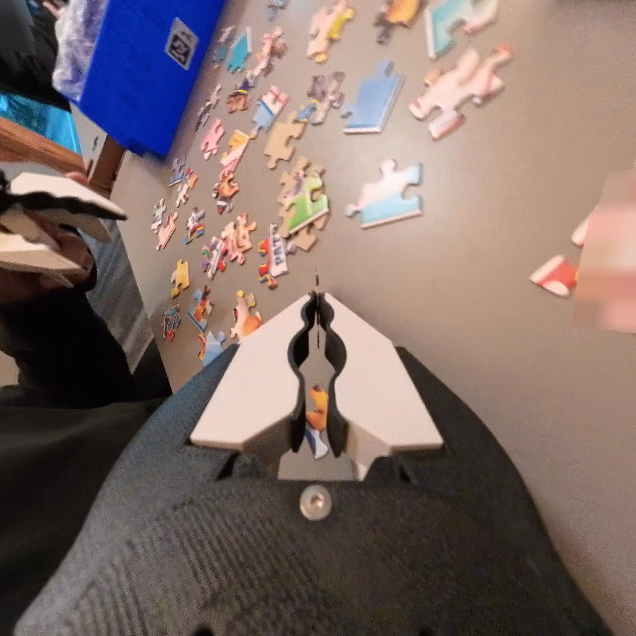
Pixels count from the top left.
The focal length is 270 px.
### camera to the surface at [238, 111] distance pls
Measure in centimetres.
29.4 centimetres

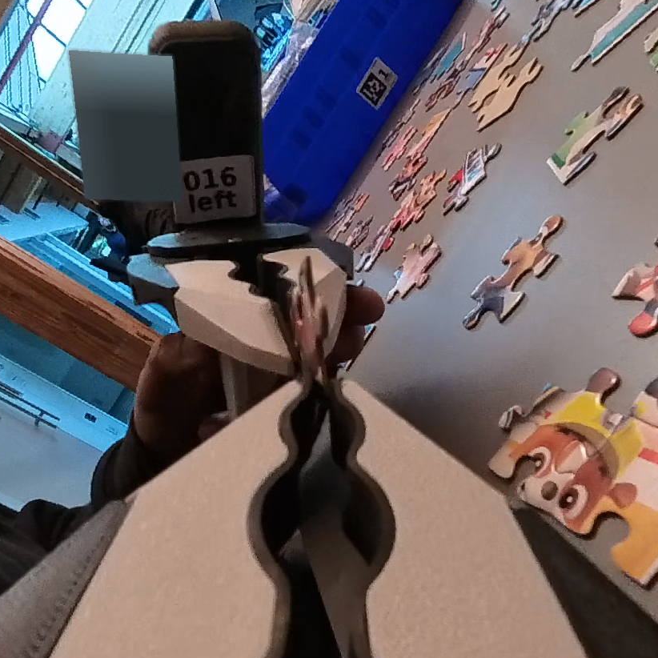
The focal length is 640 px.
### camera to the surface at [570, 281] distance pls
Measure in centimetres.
23.8 centimetres

